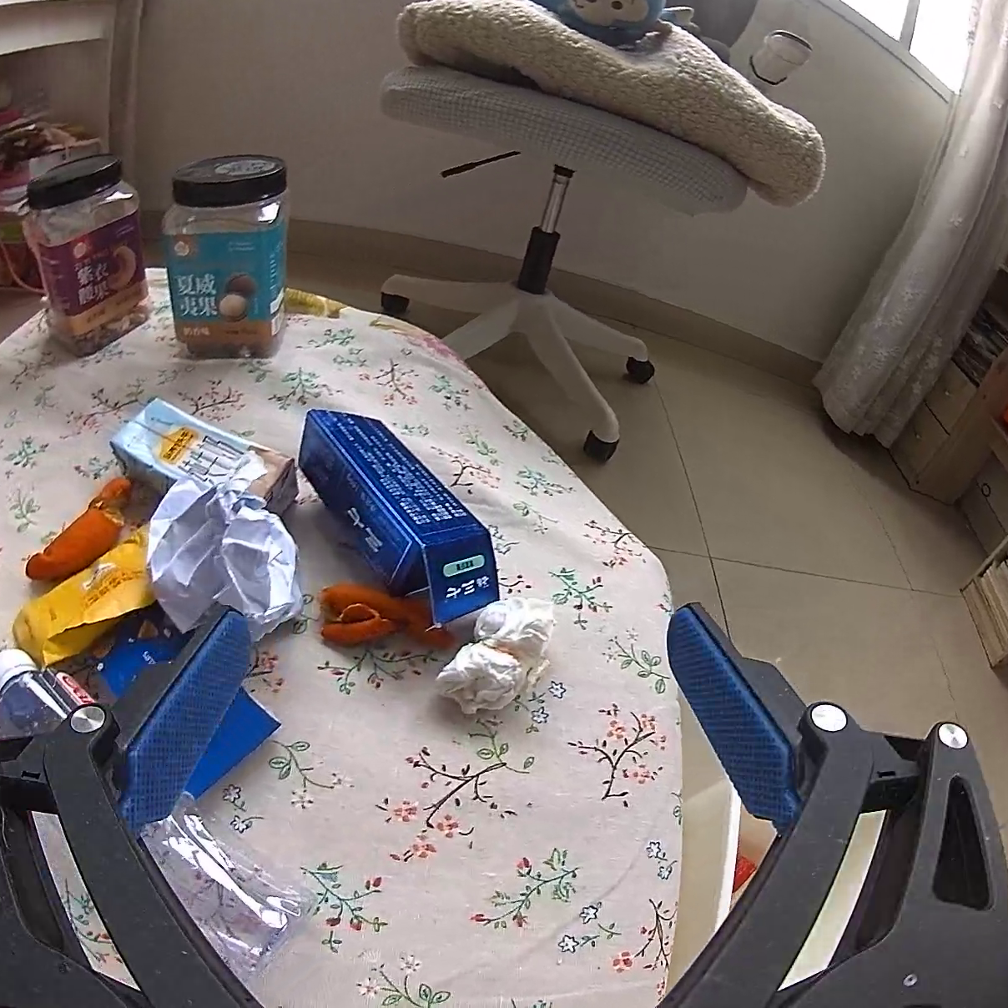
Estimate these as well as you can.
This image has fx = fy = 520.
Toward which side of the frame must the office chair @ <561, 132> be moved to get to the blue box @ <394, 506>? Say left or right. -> left
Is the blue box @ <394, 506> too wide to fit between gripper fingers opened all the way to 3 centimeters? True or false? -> true
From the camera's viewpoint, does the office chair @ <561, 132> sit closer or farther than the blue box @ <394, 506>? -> farther
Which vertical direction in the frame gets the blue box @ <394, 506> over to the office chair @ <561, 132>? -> up
